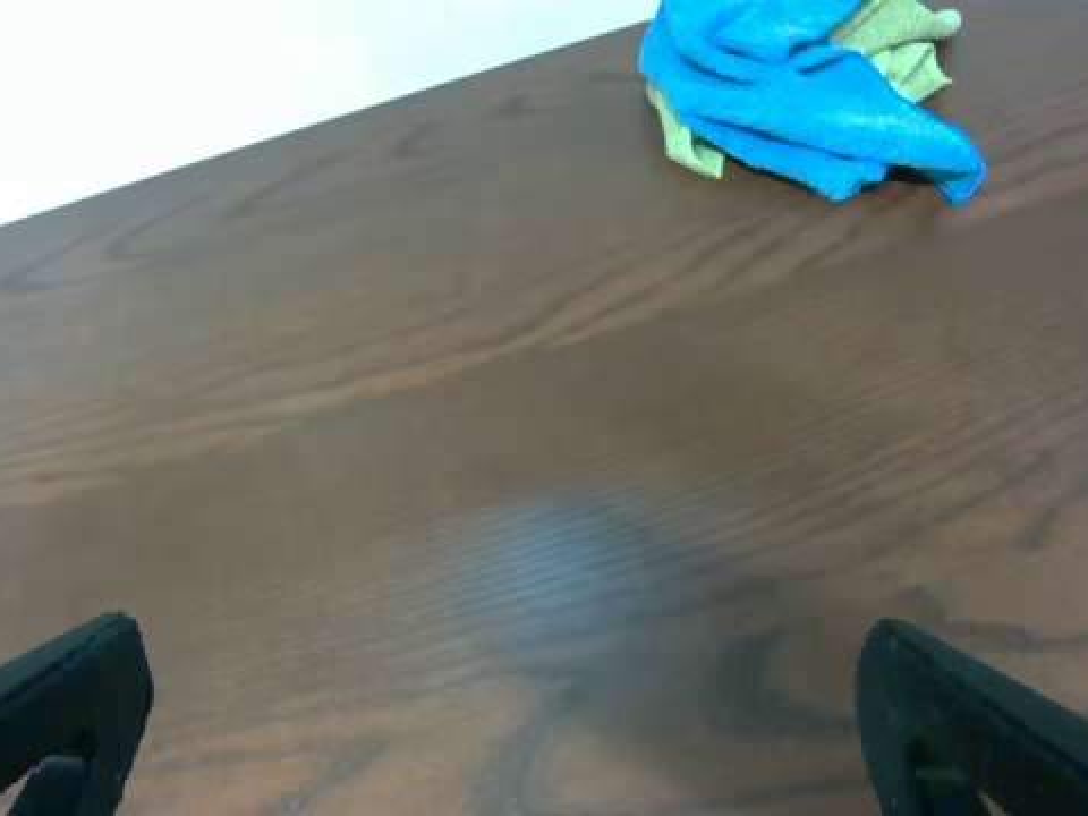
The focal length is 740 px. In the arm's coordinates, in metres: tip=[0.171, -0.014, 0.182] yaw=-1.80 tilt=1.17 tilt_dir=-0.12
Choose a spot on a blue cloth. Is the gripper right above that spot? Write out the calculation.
Blue cloth: pixel (805, 91)
Where the gripper would land: below the picture
Gap right in the picture ~ 0.151 m
Gap up in the picture ~ 0.384 m
Picture right, in the arm's axes = (cos(yaw), sin(yaw)) = (cos(-1.80), sin(-1.80)) = (-0.227, -0.974)
Picture up, in the arm's axes = (-sin(yaw), cos(yaw)) = (0.974, -0.227)
Move = gap right * picture right + gap up * picture up = 0.151 * (-0.227, -0.974) + 0.384 * (0.974, -0.227) = (0.340, -0.234) m
New position = tip + move = (0.171, -0.014) + (0.340, -0.234) = (0.511, -0.248) m
Distance to move = sqrt(0.340**2 + (-0.234)**2) = 0.413 m
Lined up (within 0.02 m)? 0.413 >= 0.02, so no
